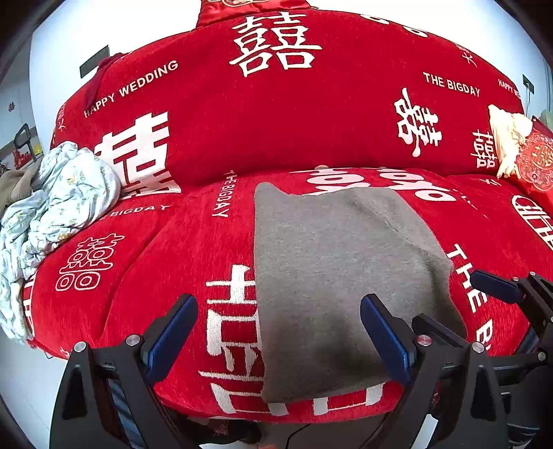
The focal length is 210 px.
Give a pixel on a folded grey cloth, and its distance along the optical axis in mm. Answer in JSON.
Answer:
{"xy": [339, 276], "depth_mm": 184}

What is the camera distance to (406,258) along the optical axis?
18.5 centimetres

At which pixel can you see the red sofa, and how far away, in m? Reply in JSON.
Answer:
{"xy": [145, 276], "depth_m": 0.279}

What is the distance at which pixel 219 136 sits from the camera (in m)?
0.498

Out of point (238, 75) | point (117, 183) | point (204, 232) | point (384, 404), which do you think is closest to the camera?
point (384, 404)

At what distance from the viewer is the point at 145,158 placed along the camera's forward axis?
0.536 meters

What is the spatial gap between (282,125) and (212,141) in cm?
18.8

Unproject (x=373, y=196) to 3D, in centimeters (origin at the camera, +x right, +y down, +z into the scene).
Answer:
(13.1, -5.5, 27.3)

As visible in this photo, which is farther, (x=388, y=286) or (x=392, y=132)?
(x=392, y=132)

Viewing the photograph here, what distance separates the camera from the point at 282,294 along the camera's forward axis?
0.178 m

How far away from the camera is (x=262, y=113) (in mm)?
474

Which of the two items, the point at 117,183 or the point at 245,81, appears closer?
the point at 245,81

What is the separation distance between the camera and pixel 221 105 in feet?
1.582

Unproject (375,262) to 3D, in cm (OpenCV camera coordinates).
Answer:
(9.4, 2.6, 19.1)

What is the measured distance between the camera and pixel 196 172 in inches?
21.77

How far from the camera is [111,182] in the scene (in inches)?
19.69

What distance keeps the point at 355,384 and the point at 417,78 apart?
771 mm

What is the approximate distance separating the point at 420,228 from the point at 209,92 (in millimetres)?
602

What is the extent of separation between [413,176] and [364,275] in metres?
0.470

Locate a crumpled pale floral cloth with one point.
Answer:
[58,207]
